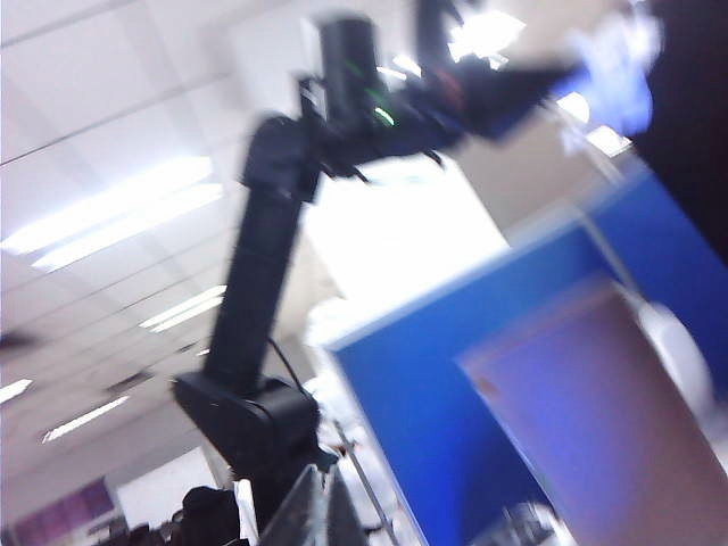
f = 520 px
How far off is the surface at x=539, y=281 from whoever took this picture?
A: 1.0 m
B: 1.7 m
A
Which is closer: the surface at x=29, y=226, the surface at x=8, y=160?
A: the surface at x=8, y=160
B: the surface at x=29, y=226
A
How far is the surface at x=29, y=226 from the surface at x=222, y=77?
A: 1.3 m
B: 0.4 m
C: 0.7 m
A
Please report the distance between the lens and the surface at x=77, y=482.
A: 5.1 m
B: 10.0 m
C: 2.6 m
A
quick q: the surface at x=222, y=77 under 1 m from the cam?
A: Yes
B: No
B
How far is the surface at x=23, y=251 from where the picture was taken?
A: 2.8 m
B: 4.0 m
A
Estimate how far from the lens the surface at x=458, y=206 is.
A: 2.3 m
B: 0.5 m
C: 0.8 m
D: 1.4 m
A
